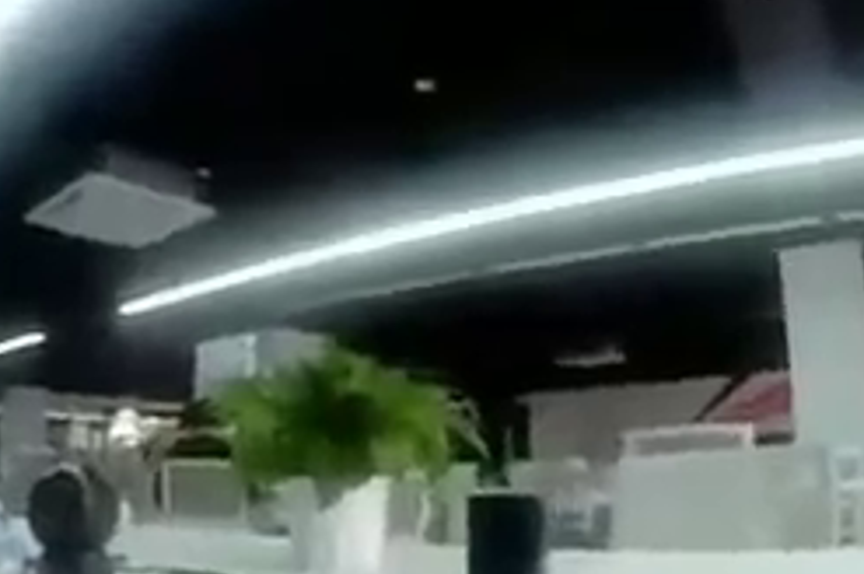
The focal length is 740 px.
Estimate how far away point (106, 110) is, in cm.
326.8
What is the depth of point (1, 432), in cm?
522.6
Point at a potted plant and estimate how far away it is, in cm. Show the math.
Pixel: (327, 425)
Opposite edges: (282, 495), (445, 393)
Apparent size = sqrt((445 - 282)**2 + (495 - 393)**2) = 192 px
Actual size ~ 26.8 cm
Depth = focal length * actual size / apparent size = 740 * 26.8 / 192 = 103.3 cm
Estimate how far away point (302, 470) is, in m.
0.993
